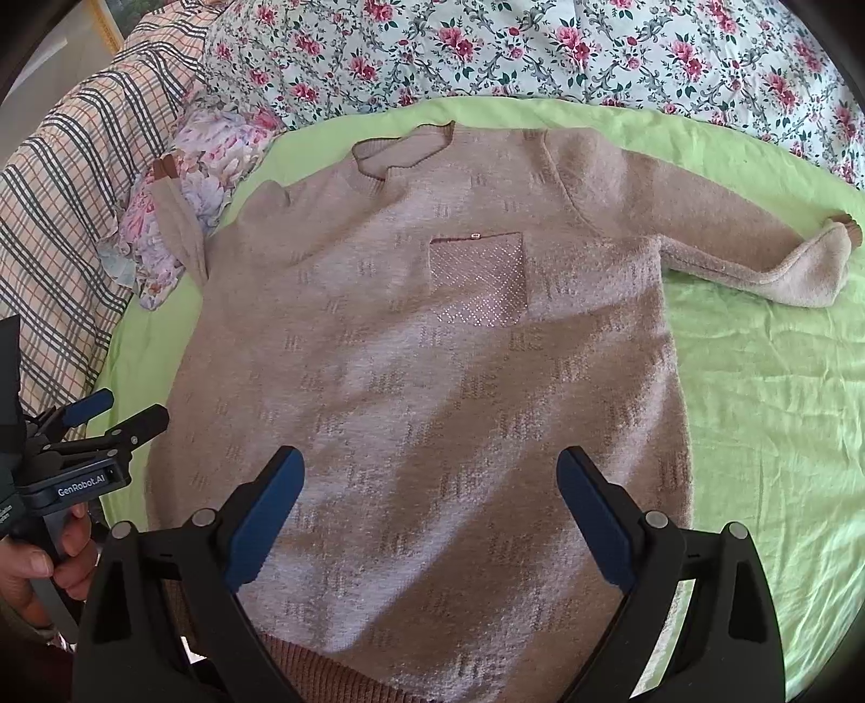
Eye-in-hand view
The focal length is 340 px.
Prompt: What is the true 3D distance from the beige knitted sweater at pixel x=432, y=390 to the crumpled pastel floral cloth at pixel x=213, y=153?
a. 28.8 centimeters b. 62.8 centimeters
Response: b.

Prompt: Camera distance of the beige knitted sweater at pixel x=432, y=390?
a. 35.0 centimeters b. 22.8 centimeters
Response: b.

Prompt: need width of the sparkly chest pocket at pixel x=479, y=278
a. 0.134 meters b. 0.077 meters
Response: b.

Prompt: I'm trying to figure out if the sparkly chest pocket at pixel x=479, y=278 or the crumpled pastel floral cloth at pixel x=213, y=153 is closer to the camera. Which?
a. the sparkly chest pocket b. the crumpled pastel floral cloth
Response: a.

